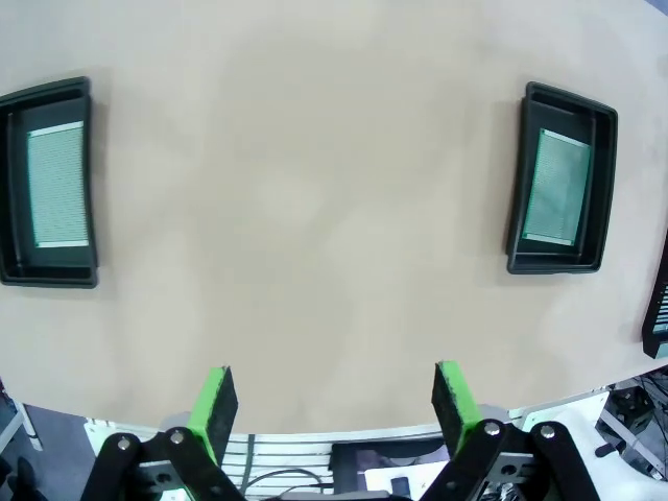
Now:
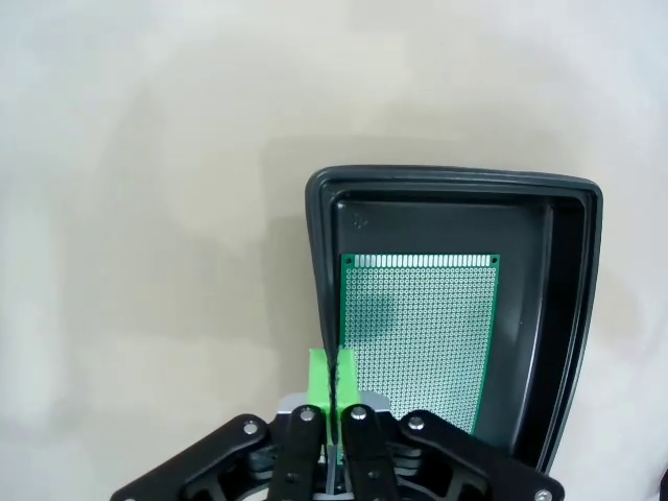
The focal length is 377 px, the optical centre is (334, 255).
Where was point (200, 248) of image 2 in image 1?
[404, 95]
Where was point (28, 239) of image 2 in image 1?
[288, 80]
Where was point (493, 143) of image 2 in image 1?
[531, 68]
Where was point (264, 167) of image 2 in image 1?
[436, 62]
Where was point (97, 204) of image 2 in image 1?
[346, 65]
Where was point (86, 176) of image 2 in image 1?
[339, 50]
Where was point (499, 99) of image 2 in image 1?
[534, 49]
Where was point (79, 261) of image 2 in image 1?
[329, 95]
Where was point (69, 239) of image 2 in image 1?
[323, 82]
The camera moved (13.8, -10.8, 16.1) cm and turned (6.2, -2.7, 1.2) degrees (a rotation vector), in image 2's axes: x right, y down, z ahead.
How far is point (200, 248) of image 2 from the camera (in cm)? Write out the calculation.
In image 1: (404, 95)
Lens distortion: too large to triangulate
Estimated depth ≈ 16.7 cm
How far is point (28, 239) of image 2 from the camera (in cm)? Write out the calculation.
In image 1: (288, 80)
Lens distortion: too large to triangulate
Estimated depth ≈ 15.6 cm
